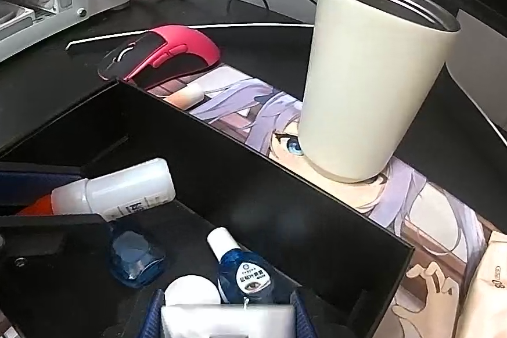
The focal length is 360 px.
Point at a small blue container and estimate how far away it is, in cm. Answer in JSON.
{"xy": [137, 261], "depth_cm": 18.0}
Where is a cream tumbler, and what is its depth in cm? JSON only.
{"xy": [369, 84], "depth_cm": 17.1}
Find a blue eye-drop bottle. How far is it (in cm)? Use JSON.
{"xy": [247, 276], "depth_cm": 17.3}
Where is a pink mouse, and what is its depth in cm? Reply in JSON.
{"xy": [166, 52], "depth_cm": 28.2}
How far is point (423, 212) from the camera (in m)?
0.233
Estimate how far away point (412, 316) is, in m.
0.184
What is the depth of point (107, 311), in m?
0.176
